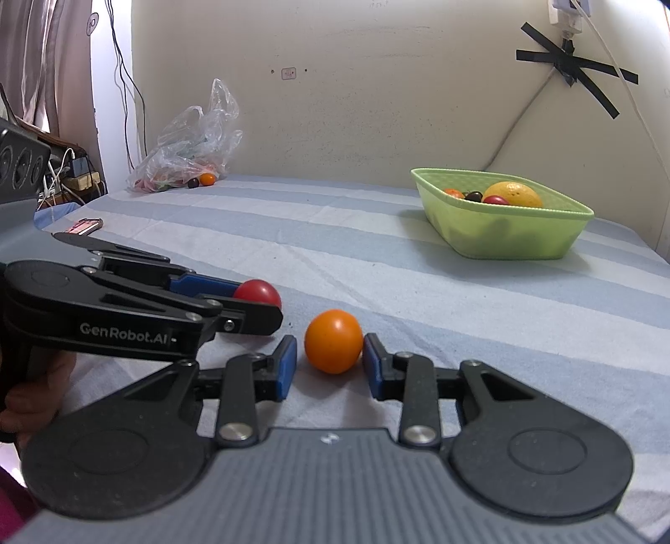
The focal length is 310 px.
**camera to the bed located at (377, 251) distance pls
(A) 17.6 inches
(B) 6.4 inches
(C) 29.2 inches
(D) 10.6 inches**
D

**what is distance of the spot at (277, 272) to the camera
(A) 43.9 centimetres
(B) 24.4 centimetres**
B

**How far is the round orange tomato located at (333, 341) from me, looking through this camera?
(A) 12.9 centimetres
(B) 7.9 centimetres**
A

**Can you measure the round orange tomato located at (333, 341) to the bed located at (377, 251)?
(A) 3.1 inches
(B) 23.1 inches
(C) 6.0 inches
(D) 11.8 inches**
C

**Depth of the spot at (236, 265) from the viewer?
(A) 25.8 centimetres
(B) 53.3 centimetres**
A

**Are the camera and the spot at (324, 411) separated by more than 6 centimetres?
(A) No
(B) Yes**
B

